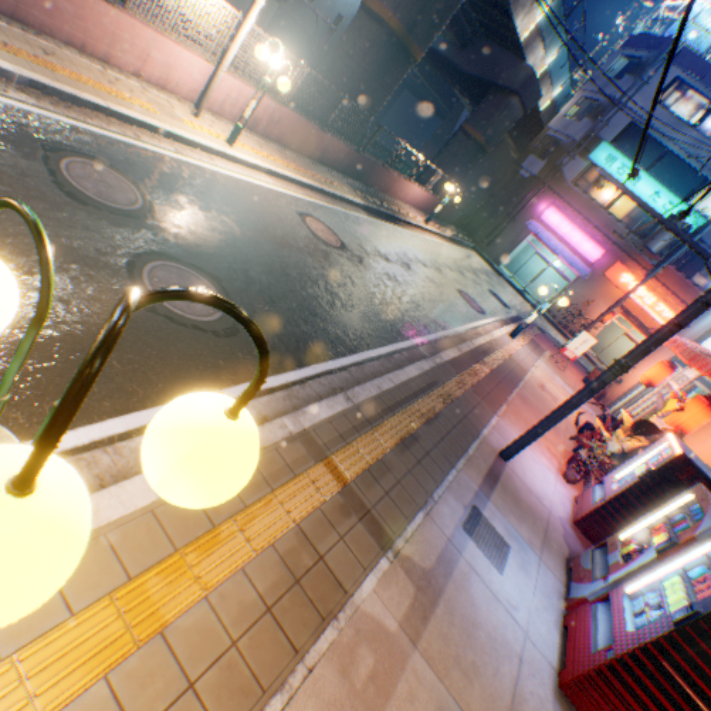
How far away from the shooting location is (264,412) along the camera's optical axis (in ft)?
16.2

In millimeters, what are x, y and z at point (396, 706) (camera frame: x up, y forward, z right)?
(-2494, 3387, 290)

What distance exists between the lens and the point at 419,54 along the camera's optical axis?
55.8 feet

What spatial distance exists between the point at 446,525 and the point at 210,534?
301 centimetres

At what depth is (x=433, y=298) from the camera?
1361cm

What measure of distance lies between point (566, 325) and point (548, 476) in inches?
929

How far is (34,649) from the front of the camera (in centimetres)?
227

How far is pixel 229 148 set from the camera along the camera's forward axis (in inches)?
397

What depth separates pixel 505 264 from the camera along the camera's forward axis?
34.5 m

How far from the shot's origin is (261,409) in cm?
494

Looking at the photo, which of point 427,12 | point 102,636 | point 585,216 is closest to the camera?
point 102,636

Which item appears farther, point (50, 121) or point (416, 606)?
point (50, 121)

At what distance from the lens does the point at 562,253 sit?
2914 cm

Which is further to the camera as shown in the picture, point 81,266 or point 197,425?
point 81,266

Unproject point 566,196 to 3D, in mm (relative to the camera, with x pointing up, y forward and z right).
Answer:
(10332, 29087, 13663)

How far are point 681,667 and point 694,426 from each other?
606 centimetres

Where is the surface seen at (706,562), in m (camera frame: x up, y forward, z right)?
(-2.12, 4.85, 3.60)

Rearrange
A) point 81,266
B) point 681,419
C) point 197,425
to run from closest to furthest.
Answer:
point 197,425, point 81,266, point 681,419

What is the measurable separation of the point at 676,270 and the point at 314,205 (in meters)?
25.1

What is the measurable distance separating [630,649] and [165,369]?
16.5ft

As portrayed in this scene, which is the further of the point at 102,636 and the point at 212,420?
the point at 102,636

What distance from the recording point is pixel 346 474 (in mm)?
4802

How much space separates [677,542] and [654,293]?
27613 mm
